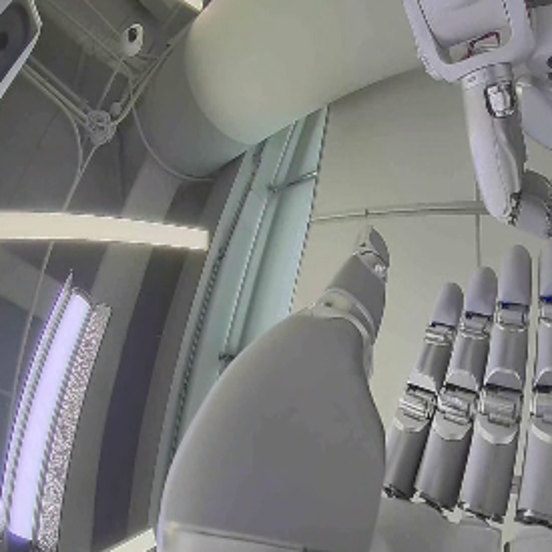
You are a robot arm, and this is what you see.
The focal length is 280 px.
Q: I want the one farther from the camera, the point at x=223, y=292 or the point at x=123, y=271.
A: When the point at x=223, y=292 and the point at x=123, y=271 are compared by camera distance, the farther is the point at x=223, y=292.
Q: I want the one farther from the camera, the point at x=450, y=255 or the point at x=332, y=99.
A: When the point at x=450, y=255 and the point at x=332, y=99 are compared by camera distance, the farther is the point at x=332, y=99.
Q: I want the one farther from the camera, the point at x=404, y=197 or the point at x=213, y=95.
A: When the point at x=404, y=197 and the point at x=213, y=95 are compared by camera distance, the farther is the point at x=213, y=95.
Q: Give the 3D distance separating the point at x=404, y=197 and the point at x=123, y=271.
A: Measured in 3D, the distance from the point at x=404, y=197 to the point at x=123, y=271 is 5.5 ft.
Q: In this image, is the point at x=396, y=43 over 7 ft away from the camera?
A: nope
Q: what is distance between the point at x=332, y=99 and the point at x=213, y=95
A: Going straight from the point at x=332, y=99 to the point at x=213, y=95 covers 2.1 ft.
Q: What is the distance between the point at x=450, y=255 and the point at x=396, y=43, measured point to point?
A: From the point at x=450, y=255 to the point at x=396, y=43 it is 2.8 ft.
